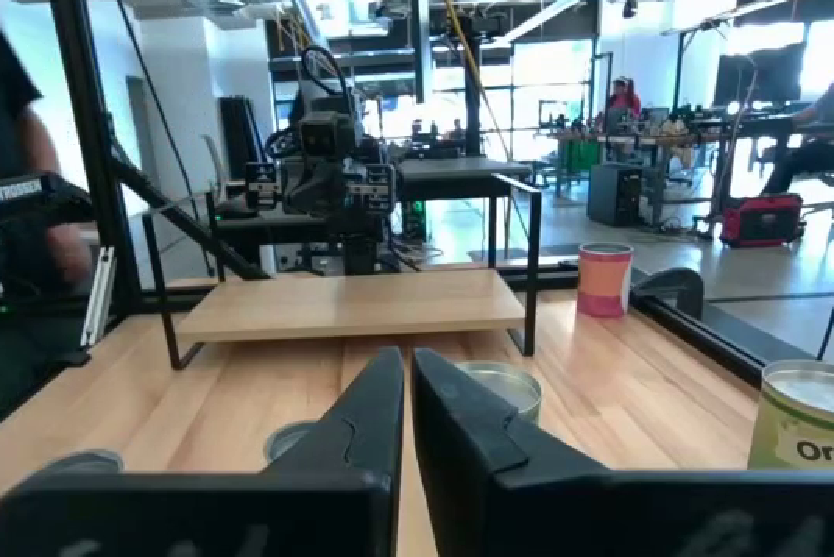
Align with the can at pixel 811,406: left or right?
Confirmed: right.
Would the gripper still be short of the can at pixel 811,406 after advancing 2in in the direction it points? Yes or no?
Yes
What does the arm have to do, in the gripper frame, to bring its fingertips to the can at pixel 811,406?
The gripper should go 9.1in right, 4.0in down and 5.2in forward.
